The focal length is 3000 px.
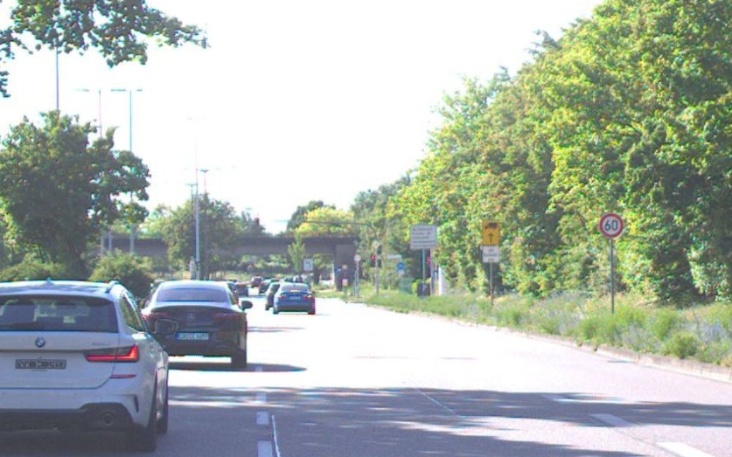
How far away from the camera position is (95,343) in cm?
2400

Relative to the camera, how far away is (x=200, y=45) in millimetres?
47214

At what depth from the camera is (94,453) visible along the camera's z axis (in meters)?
24.8

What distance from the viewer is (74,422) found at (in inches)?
948

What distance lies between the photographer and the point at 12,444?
25998 mm

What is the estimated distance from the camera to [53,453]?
24628mm

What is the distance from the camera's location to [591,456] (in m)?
25.2

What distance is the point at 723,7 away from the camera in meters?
53.0
